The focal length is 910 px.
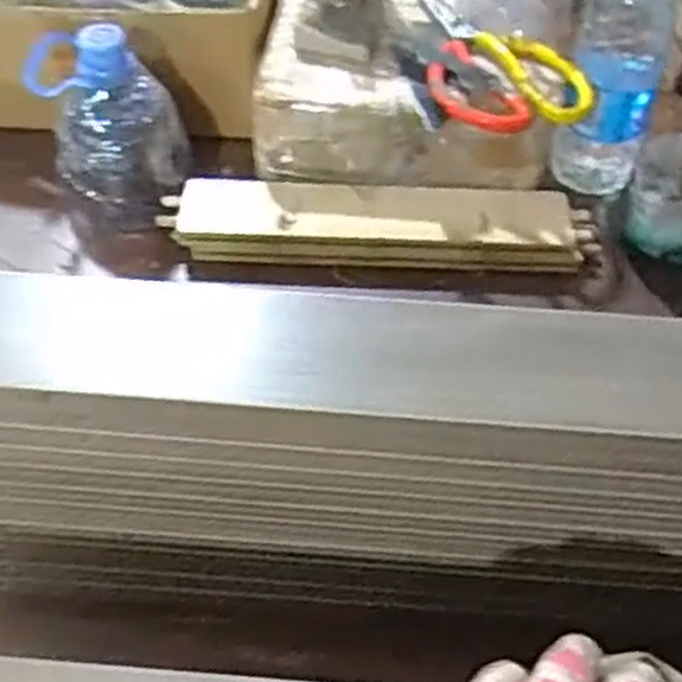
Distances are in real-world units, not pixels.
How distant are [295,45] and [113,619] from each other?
16.49 inches

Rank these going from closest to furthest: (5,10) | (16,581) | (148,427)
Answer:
(148,427) < (16,581) < (5,10)

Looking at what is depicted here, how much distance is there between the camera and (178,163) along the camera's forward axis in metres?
0.674

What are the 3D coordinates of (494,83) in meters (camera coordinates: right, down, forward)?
(0.109, -0.184, 0.643)

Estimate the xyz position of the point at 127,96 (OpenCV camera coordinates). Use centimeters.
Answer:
(-15.3, -17.5, 64.1)

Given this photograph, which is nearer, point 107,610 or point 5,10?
point 107,610

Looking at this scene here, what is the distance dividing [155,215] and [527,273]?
0.917ft

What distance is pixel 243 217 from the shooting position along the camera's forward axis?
2.167ft

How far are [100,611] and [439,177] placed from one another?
0.384m

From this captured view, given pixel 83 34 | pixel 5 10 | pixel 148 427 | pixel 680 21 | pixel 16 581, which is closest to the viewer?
pixel 148 427

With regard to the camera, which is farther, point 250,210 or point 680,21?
point 680,21

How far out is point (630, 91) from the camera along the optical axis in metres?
0.662

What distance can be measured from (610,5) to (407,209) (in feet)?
0.653

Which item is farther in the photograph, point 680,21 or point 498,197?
point 680,21

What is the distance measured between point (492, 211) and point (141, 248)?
0.860ft

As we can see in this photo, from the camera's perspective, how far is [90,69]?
2.013 ft

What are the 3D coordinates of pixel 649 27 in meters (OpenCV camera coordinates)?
(0.216, -0.220, 0.633)

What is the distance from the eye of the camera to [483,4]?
70.4 centimetres

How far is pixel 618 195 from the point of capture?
73.4cm

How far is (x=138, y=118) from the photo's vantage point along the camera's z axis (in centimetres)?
64.7

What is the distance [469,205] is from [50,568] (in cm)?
37.9

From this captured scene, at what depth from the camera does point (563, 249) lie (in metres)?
0.659

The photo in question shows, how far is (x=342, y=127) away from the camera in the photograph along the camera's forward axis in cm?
65.3
